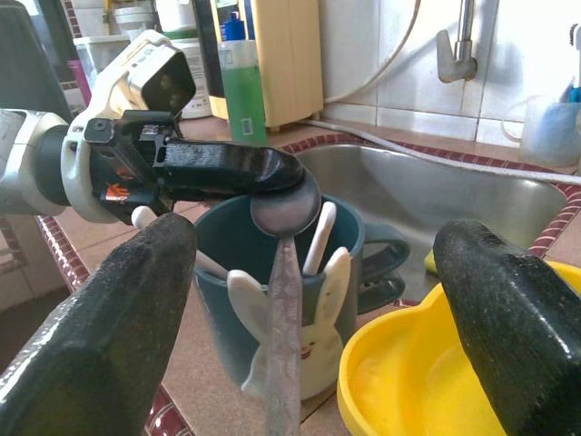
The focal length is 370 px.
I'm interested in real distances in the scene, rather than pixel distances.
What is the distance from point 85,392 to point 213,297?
10.5 centimetres

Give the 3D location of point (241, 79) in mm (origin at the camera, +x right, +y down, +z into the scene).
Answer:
(-79, -210, 568)

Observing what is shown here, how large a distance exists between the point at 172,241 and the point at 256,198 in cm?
12.0

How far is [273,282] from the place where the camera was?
14.4cm

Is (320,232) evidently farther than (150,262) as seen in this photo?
Yes

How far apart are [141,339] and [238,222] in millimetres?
142

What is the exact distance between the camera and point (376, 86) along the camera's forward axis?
68.2 centimetres

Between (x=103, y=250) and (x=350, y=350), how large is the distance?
12.87 inches

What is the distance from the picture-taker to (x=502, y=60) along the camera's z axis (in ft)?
1.683

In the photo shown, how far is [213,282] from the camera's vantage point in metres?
0.151

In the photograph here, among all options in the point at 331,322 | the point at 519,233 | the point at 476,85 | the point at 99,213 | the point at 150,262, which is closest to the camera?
the point at 150,262

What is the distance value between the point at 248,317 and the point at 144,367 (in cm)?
8.5

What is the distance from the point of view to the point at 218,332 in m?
0.174

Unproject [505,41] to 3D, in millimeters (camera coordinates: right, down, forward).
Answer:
(296, -240, 502)

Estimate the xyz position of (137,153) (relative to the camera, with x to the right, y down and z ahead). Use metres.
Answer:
(-0.084, -0.033, 0.197)

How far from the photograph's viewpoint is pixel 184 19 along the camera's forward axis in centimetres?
81.6

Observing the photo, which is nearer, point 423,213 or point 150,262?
point 150,262

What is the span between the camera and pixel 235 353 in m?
0.175

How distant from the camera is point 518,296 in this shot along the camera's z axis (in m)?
0.065

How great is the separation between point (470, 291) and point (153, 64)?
0.709 feet

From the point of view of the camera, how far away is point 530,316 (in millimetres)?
61

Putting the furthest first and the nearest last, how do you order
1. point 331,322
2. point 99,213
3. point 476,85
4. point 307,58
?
point 307,58 → point 476,85 → point 99,213 → point 331,322

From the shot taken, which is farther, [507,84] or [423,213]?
[423,213]
